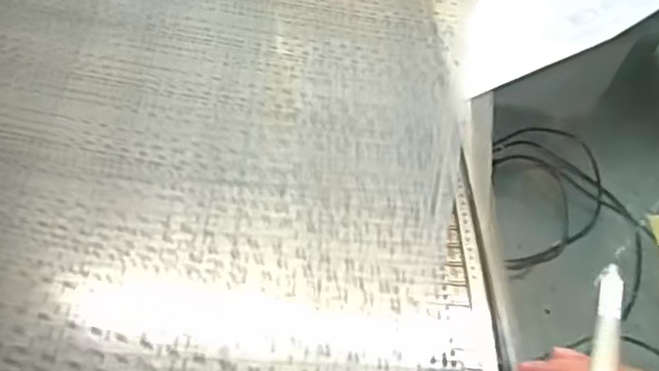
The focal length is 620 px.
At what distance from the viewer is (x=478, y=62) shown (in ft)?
1.485

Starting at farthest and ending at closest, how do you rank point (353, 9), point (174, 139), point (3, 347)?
1. point (353, 9)
2. point (174, 139)
3. point (3, 347)

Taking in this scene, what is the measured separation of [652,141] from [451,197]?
66.6 centimetres

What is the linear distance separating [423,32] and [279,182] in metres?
0.162

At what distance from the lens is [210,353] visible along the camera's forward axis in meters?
0.300

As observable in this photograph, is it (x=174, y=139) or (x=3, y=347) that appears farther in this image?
(x=174, y=139)

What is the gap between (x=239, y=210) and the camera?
351 millimetres

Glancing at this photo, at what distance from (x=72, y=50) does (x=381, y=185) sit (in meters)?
0.224

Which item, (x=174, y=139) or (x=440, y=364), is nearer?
(x=440, y=364)

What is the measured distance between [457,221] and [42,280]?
0.731ft

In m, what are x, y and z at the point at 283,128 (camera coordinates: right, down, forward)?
(-0.029, -0.036, 0.381)

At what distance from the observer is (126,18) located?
431 millimetres

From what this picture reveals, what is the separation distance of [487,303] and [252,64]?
7.95 inches

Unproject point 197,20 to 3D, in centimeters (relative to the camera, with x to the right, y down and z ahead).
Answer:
(-9.6, -11.9, 43.5)

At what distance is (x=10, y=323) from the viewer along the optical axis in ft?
0.986

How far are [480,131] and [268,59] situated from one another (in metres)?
0.145

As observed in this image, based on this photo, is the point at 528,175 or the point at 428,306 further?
the point at 528,175

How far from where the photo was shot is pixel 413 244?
0.352 m

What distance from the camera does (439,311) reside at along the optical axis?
0.328 metres

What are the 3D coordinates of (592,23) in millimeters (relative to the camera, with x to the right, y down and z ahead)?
(204, -128, 491)

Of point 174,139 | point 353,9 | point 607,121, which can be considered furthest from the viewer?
point 607,121

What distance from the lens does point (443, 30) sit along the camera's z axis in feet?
1.441

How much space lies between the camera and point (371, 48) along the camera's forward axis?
424 millimetres
